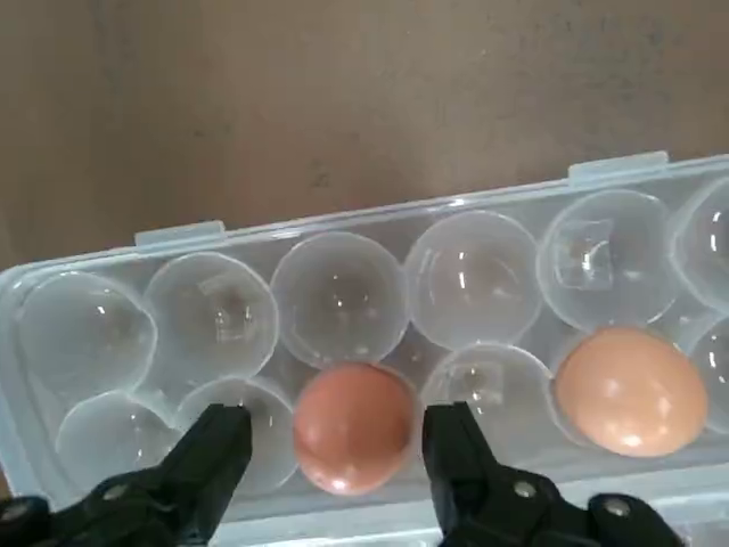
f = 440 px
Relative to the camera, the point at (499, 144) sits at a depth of 0.171 metres.
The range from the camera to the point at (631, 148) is 0.170 metres.
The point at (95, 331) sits 0.173 metres from the camera.
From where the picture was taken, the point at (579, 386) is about 0.149 metres away.
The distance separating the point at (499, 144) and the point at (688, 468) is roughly 0.139 metres.
